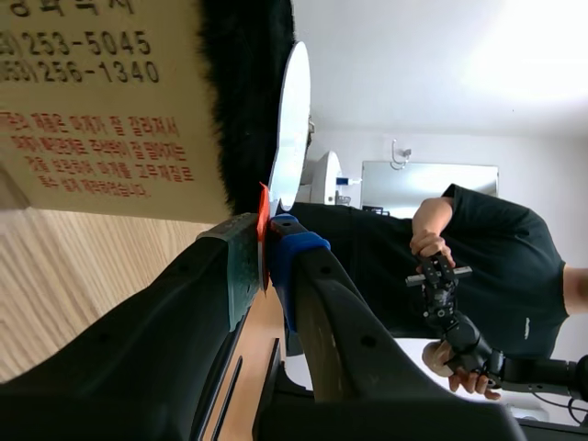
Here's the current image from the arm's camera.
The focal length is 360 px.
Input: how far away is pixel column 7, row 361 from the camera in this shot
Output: Pixel column 7, row 361 is at a depth of 158 millimetres.
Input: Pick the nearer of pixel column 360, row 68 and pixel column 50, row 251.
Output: In the depth comparison of pixel column 360, row 68 and pixel column 50, row 251, the closer one is pixel column 50, row 251.
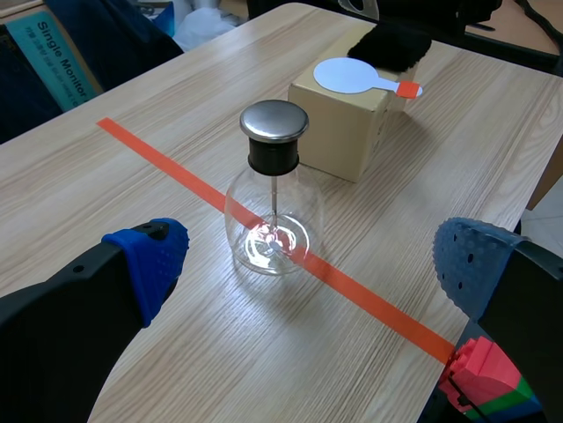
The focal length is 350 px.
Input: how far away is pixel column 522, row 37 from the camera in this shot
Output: Pixel column 522, row 37 is at a depth of 636 millimetres.
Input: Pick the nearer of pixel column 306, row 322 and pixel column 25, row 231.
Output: In the depth comparison of pixel column 306, row 322 and pixel column 25, row 231, the closer one is pixel column 306, row 322.
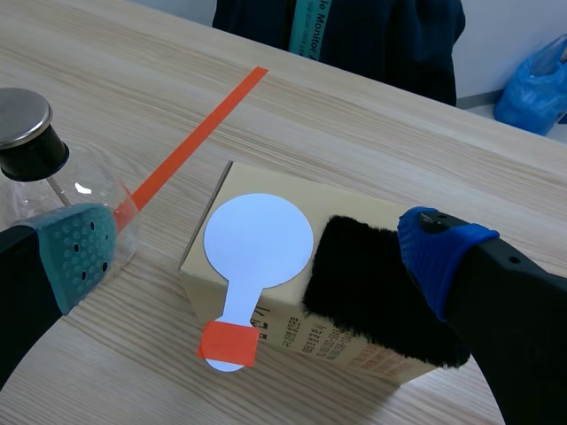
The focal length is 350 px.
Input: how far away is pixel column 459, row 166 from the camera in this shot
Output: Pixel column 459, row 166 is at a depth of 427 millimetres.
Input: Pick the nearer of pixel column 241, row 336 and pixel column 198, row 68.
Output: In the depth comparison of pixel column 241, row 336 and pixel column 198, row 68, the closer one is pixel column 241, row 336.
